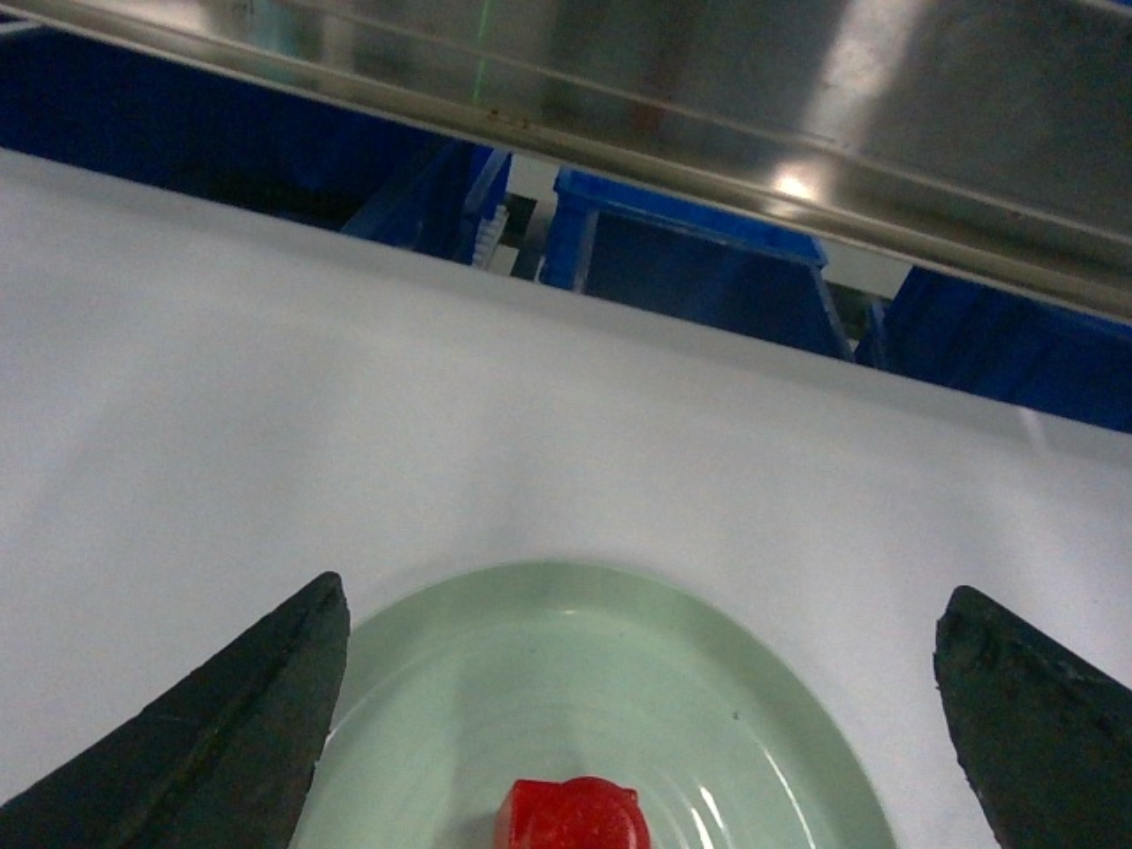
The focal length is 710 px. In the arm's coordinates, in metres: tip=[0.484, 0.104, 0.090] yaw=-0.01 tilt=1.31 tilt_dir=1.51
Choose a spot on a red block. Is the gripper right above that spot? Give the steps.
Red block: pixel (573, 818)
Going straight down, the gripper lands at: (548, 779)
Error right in the image: about 0.005 m
Error up in the image: about -0.009 m
Image right, in the arm's axes = (cos(yaw), sin(yaw)) = (cos(-0.01), sin(-0.01)) = (1.000, -0.010)
Image up, in the arm's axes = (-sin(yaw), cos(yaw)) = (0.010, 1.000)
Move = error right * image right + error up * image up = 0.005 * (1.000, -0.010) + (-0.009) * (0.010, 1.000) = (0.005, -0.009) m
Goal = tip + move = (0.484, 0.104) + (0.005, -0.009) = (0.489, 0.095) m
Distance to move = sqrt(0.005^2 + (-0.009)^2) = 0.010 m
Lined up (within 0.02 m)? 0.010 < 0.02, so yes
